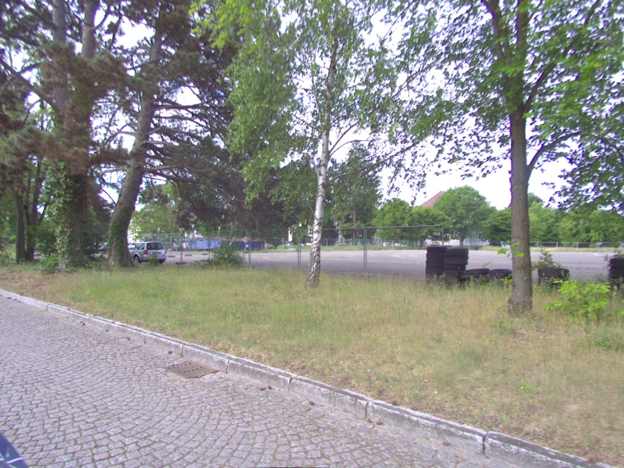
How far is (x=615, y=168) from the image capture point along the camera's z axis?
6.55 metres

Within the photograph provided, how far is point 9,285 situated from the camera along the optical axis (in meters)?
12.1

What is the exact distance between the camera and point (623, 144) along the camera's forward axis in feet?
21.3

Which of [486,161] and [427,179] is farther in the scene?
[427,179]

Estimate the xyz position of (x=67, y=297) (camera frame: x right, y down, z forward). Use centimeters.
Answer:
(-590, 149, 909)

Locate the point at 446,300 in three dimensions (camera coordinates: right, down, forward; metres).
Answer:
(2.86, 1.37, 8.46)

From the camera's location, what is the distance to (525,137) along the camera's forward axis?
20.8 ft

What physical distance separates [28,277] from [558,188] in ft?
52.3

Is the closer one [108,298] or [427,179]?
[108,298]

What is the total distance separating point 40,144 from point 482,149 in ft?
31.9

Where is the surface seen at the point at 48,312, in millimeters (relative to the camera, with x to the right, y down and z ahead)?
(-6065, 1746, 8636)

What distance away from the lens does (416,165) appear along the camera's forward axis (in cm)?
964

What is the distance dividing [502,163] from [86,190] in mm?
14094

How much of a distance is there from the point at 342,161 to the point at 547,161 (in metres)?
6.00

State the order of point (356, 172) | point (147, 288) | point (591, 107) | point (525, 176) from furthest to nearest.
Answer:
1. point (356, 172)
2. point (147, 288)
3. point (525, 176)
4. point (591, 107)

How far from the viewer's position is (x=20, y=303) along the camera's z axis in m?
9.86

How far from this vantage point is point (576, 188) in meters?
7.73

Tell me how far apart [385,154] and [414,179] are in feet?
3.27

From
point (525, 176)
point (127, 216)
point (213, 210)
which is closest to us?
point (525, 176)

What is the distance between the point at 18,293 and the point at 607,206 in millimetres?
13942

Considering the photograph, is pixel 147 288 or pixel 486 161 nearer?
pixel 486 161

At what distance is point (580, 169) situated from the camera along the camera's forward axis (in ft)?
25.7

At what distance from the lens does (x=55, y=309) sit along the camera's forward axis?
849 cm
